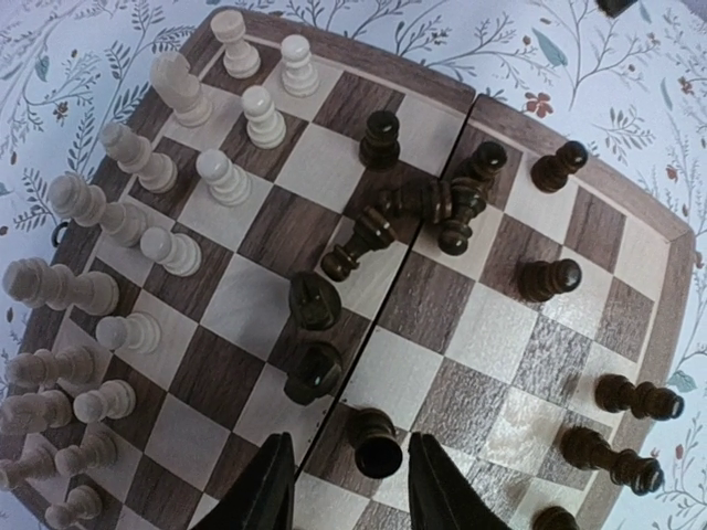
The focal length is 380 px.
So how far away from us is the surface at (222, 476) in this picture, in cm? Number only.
12.2
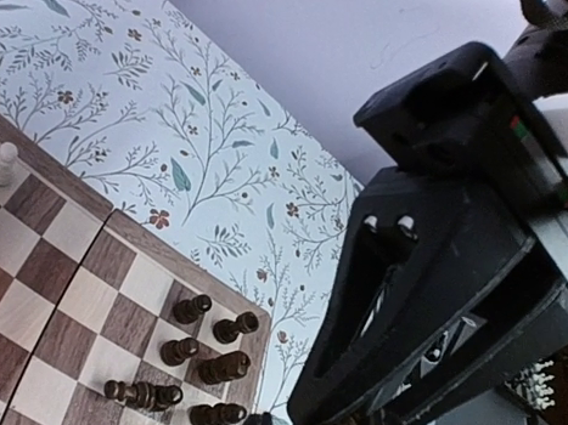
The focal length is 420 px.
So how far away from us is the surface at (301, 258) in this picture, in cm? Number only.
41.0
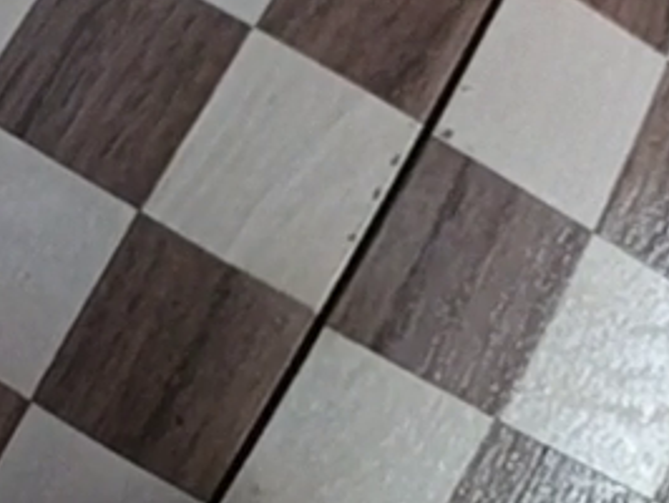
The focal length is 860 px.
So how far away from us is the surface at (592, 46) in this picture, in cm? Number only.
12.4
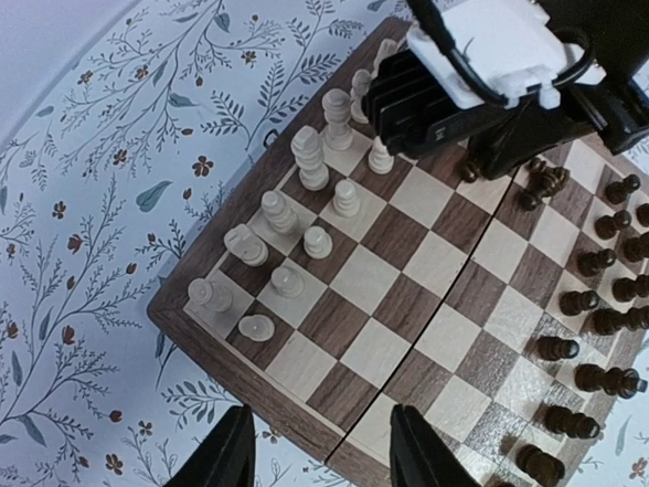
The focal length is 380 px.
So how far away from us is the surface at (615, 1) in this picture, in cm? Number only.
9.0
